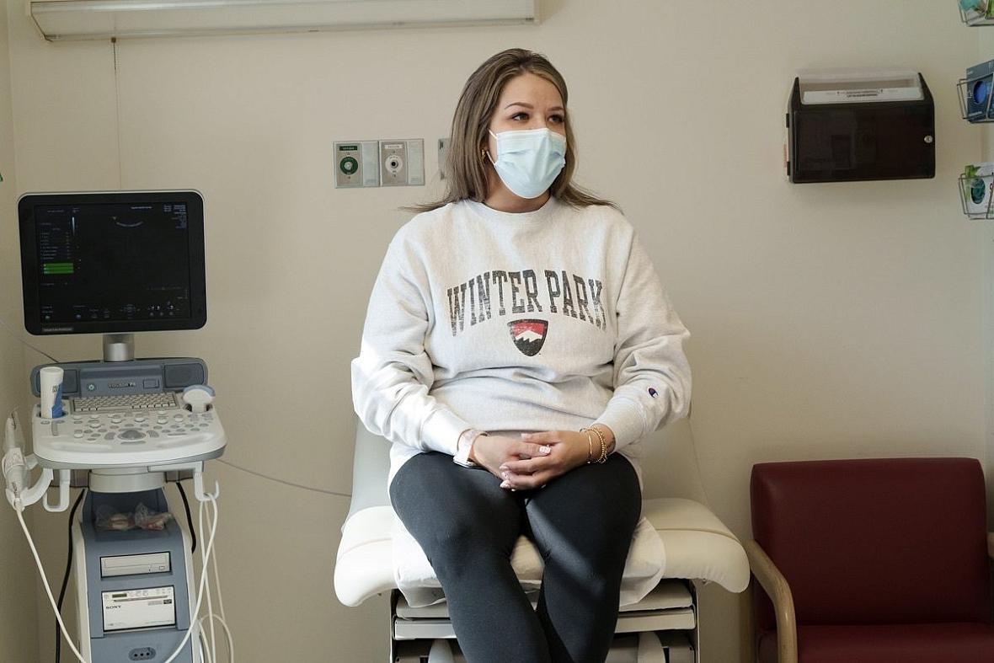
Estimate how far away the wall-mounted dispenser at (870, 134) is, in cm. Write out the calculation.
Edge pixels: (785, 127), (934, 127)
Actual span ~ 36.0 cm
Span in pixels = 934 - 785 = 149 px
Focal length ~ 1080 px
Depth = focal length * actual span / span in pixels = 1080 * 36.0 / 149 = 260.9 cm
